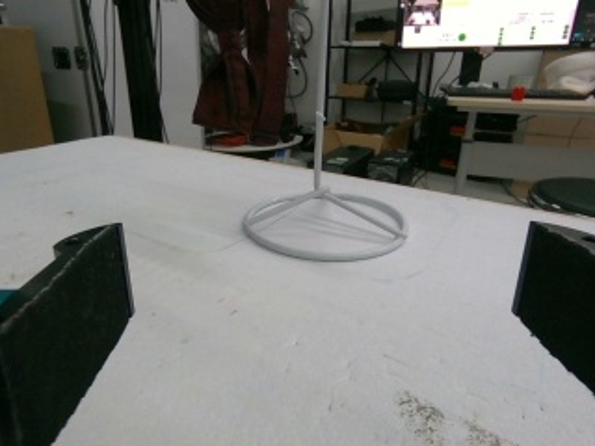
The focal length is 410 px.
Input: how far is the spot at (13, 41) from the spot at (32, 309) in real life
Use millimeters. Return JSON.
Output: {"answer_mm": 2184}
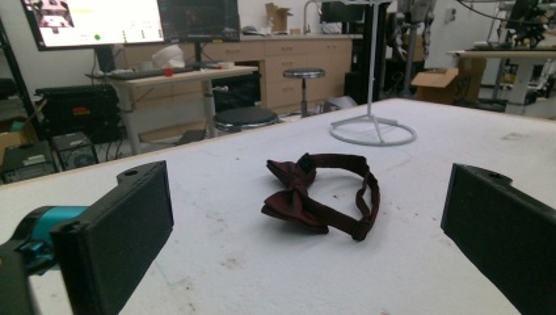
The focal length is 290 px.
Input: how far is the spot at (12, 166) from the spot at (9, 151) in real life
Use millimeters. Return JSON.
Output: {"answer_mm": 230}
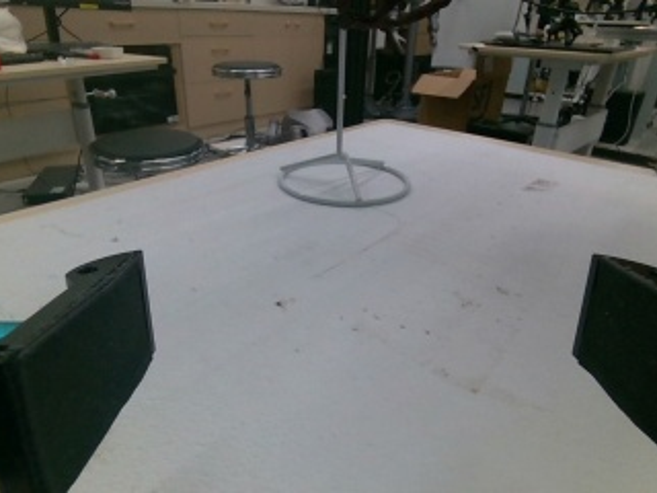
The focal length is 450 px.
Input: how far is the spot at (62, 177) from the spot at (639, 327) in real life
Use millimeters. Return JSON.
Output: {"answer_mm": 2518}
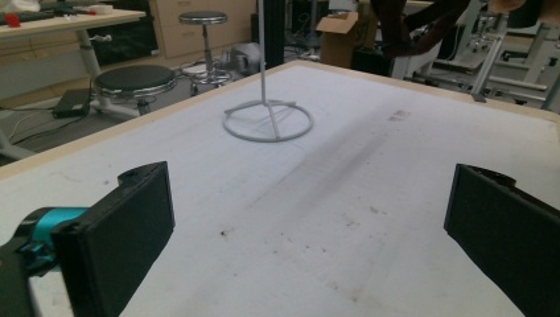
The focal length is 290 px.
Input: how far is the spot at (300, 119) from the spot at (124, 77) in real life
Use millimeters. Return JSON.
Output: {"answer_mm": 1041}
